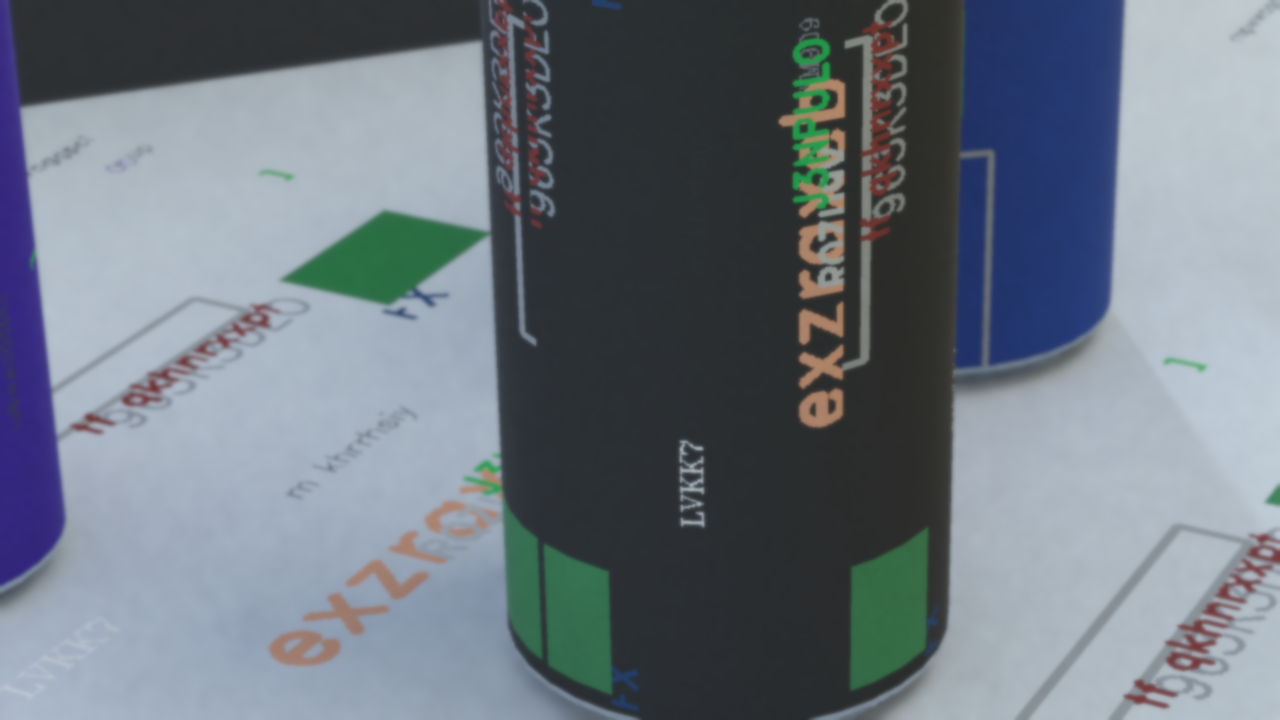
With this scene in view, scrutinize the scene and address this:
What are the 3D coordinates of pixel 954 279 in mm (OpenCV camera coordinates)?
(44, -11, 463)

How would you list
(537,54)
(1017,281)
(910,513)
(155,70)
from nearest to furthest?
(537,54) → (910,513) → (1017,281) → (155,70)

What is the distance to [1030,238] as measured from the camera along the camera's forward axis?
55.9cm

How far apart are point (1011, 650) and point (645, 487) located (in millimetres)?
73

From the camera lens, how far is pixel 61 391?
0.577m

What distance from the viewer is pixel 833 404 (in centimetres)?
44.8

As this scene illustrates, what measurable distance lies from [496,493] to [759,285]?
0.116m

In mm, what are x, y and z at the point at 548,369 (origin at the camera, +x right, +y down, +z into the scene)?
(-13, 1, 454)

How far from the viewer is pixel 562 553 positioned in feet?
1.527

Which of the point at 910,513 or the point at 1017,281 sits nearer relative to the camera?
the point at 910,513

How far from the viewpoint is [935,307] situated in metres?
0.456

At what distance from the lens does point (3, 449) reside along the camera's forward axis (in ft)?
1.638

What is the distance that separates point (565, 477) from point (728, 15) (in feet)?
0.246

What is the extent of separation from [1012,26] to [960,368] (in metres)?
0.062

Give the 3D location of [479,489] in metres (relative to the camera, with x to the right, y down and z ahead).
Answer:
(-0.026, 0.021, 0.542)

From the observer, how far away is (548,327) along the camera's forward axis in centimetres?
45.1

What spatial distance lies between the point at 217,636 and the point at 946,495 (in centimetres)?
11.3

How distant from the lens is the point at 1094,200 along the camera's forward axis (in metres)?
0.567

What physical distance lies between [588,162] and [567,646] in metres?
0.077

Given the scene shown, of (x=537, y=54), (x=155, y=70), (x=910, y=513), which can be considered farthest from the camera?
(x=155, y=70)

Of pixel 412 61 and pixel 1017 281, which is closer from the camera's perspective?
pixel 1017 281

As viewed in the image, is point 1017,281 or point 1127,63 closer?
point 1017,281

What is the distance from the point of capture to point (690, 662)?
1.518 feet
